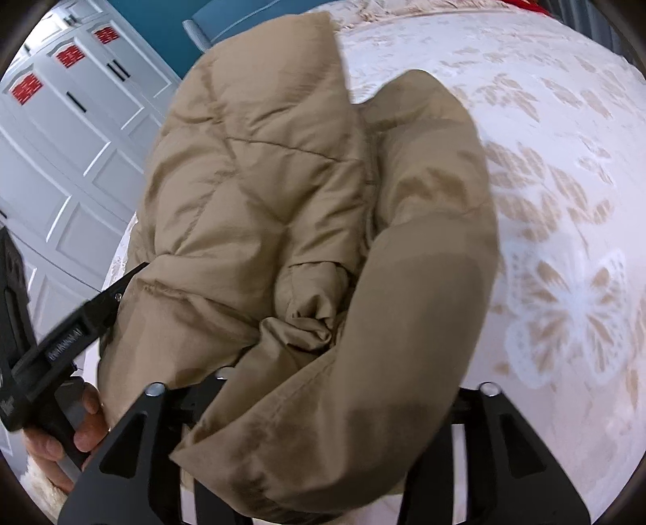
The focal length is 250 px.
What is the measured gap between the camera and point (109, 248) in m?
0.916

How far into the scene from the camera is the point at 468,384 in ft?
0.332

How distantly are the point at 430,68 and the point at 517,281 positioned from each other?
1.142ft

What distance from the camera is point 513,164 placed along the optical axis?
14.3 centimetres

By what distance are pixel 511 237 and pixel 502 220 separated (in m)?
0.014

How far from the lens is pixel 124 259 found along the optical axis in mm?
436

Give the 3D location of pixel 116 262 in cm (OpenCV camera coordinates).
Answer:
(-50.9, 0.1, 45.9)

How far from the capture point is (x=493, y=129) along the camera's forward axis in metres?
0.166

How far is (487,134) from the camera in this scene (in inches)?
6.56

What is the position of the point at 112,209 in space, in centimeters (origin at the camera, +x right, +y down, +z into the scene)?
(-111.3, -27.7, 94.0)

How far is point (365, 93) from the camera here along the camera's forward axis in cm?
29.3

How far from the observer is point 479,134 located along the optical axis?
0.171 meters

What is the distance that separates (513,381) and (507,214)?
0.347 feet

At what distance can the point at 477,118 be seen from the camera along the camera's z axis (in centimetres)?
18.1

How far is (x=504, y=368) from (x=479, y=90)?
29.6 cm

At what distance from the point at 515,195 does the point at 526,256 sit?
5.0cm

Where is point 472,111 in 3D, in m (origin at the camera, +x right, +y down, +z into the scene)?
(0.156, -0.156, 0.188)
